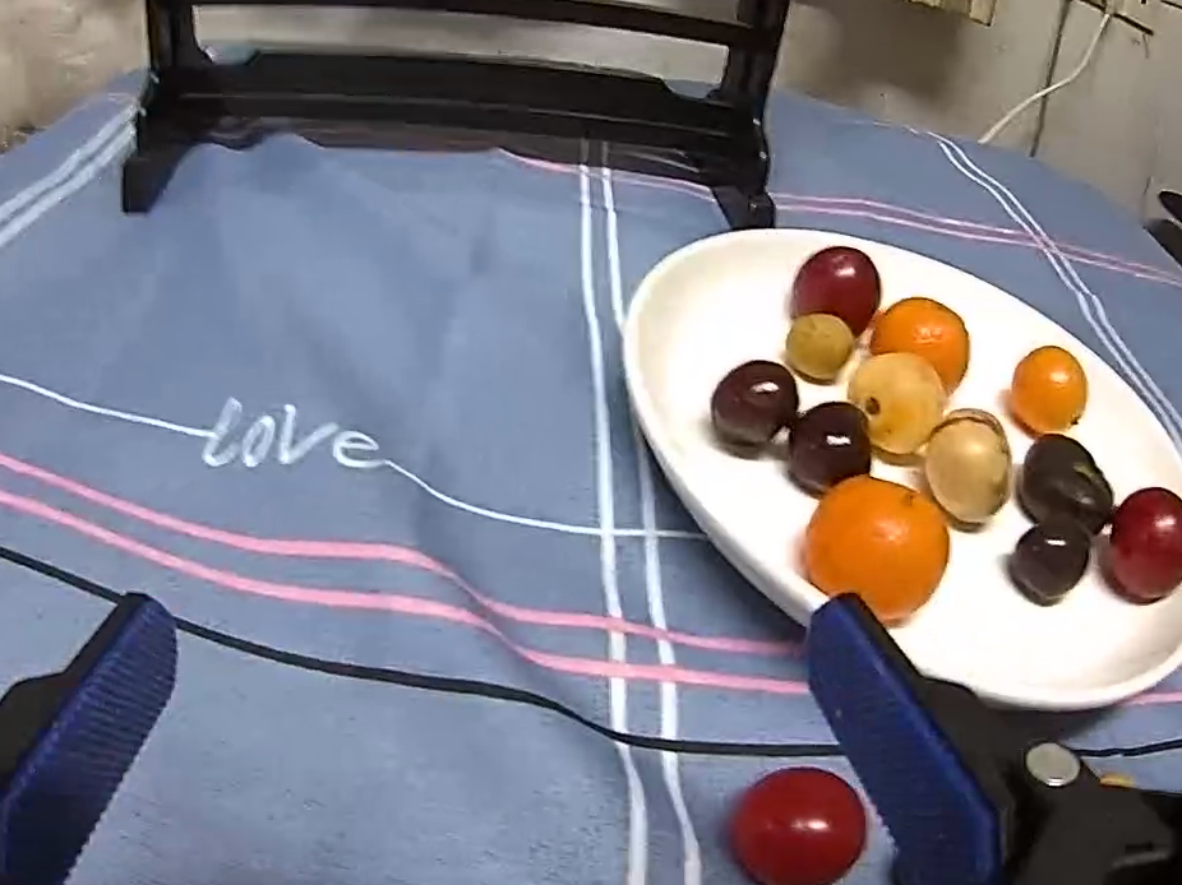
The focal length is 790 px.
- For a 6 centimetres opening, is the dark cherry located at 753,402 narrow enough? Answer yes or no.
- Yes.
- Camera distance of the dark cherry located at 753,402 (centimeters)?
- 24.7 centimetres.
